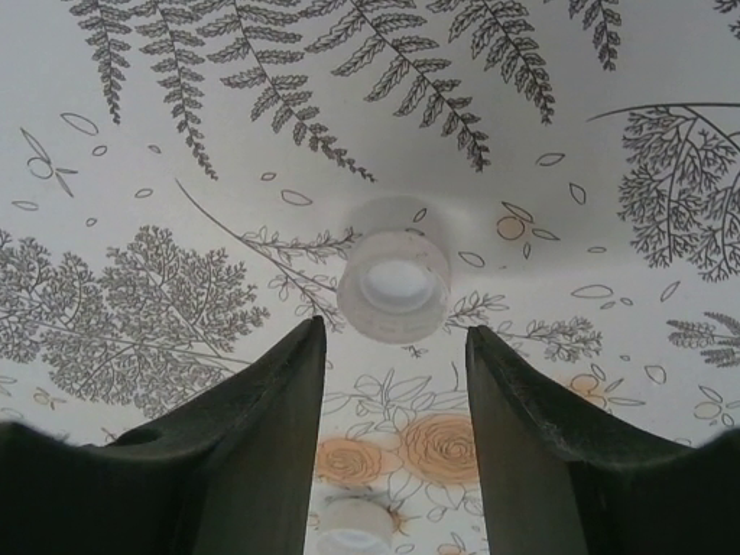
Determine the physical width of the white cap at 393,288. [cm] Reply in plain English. Around 3.0cm across.
